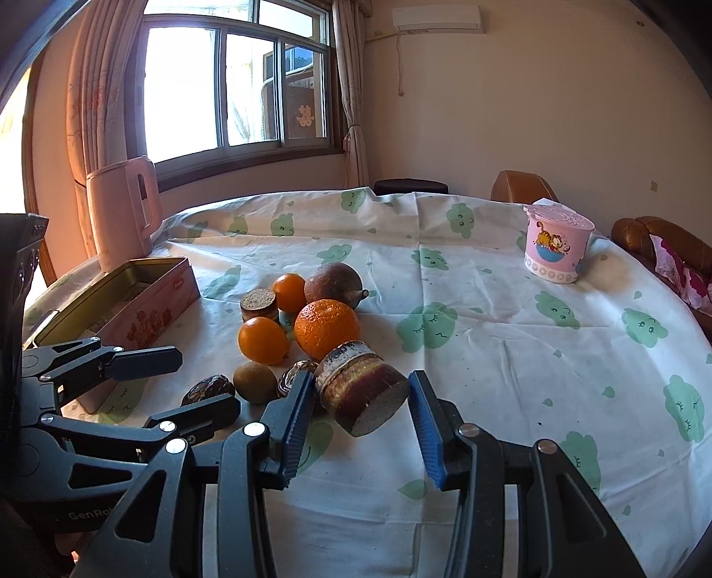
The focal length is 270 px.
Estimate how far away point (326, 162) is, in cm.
200.6
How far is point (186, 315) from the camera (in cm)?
24.7
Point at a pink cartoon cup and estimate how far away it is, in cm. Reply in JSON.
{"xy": [557, 233], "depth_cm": 25.7}
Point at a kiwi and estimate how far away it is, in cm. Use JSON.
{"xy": [253, 380], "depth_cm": 15.5}
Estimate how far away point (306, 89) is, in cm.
170.2
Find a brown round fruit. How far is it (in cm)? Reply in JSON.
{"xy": [337, 282], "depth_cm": 21.6}
